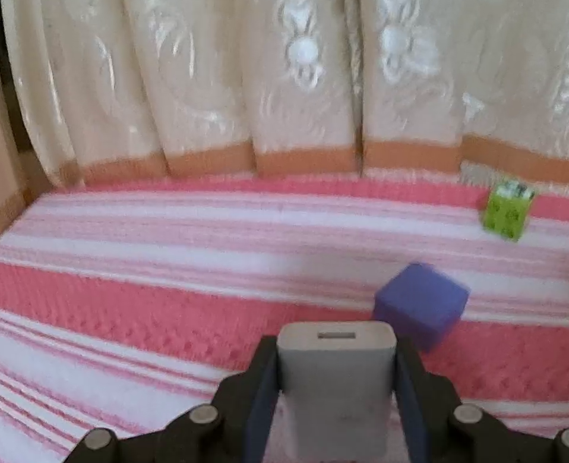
Prompt: Tell me the distance from the viewpoint to the surface at column 199, row 274. Spell it out.
Response: twenty-four centimetres

Prompt: Tell me the distance from the viewpoint to the surface at column 141, row 441. Spell it out.
Response: seven centimetres

Prompt: Tell me the distance from the viewpoint to the surface at column 464, row 35. Spell it out.
Response: twenty-six centimetres

Prompt: Tell me the distance from the viewpoint to the surface at column 120, row 52. Spell it out.
Response: twenty-nine centimetres

Prompt: Tell me the distance from the viewpoint to the surface at column 370, row 41. Spell it out.
Response: twenty-four centimetres

Prompt: Tell me the distance from the viewpoint to the surface at column 385, row 63. Spell it out.
Response: twenty-five centimetres

